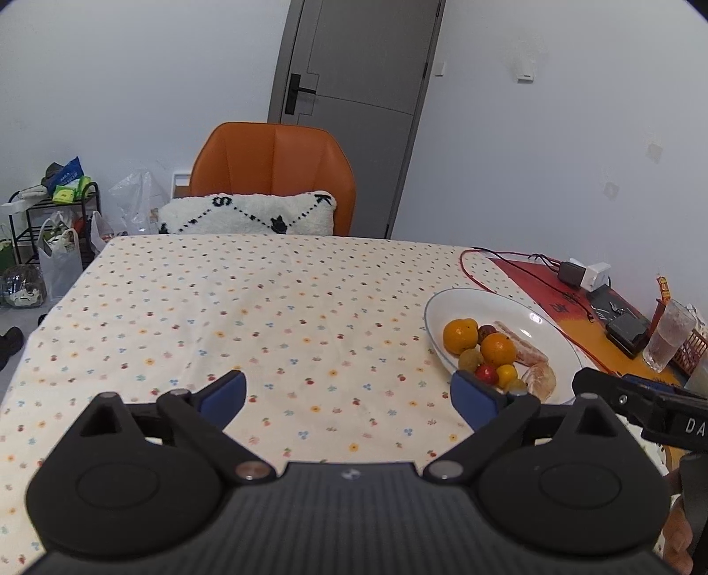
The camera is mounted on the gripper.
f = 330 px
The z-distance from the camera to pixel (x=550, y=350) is thirty-six centimetres.
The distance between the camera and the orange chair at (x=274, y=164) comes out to ninety-one centimetres.
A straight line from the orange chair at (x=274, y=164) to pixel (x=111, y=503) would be ninety-eight centimetres long.
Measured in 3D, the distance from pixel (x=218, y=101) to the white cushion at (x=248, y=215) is one hundred seventeen centimetres.
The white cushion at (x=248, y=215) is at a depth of seventy-nine centimetres.
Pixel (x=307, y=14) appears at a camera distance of one hundred thirty-one centimetres.
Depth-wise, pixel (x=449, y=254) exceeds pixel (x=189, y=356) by thirty-five centimetres.
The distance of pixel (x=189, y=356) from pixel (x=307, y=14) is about one hundred eighty-six centimetres.
